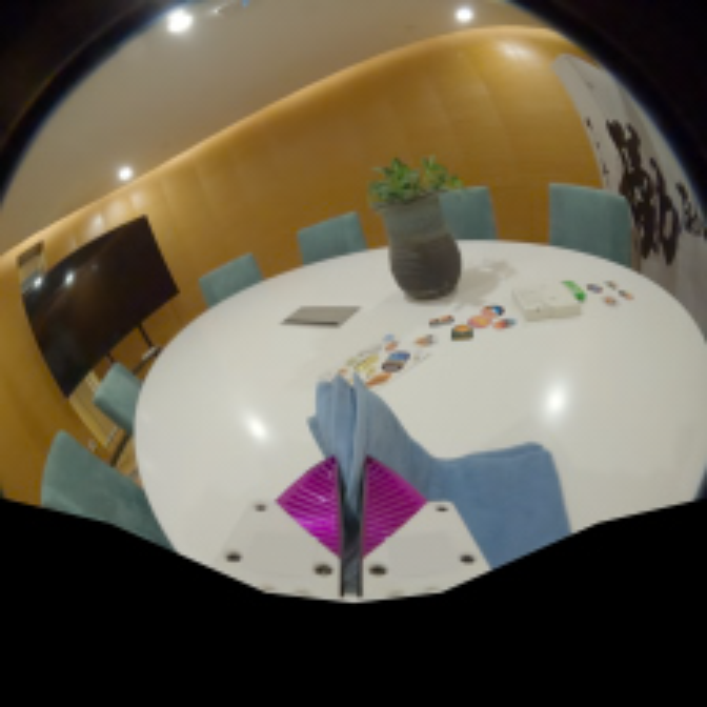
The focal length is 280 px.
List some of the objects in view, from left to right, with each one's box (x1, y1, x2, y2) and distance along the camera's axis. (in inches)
teal chair: [199, 252, 262, 306]; 75.3 in
gray notebook: [284, 306, 360, 325]; 37.7 in
teal chair: [297, 211, 366, 265]; 69.7 in
green potted plant: [369, 155, 464, 300]; 25.4 in
dark gray vase: [376, 193, 461, 300]; 25.4 in
teal chair: [439, 186, 496, 240]; 51.5 in

